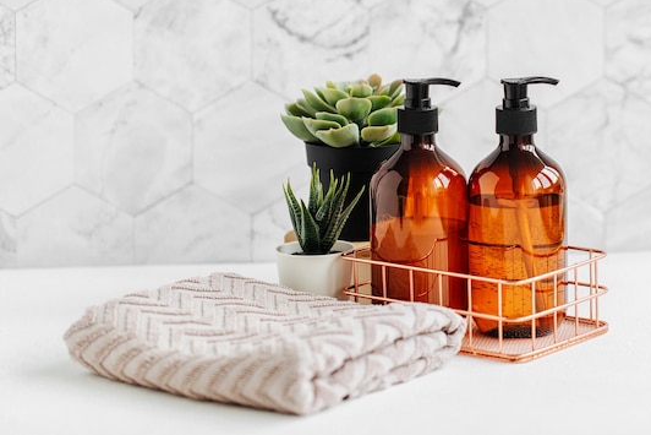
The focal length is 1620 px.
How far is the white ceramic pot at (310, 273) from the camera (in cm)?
131.5
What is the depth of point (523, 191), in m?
1.239
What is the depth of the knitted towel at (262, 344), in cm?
113.6
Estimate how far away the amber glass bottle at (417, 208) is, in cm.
125.4
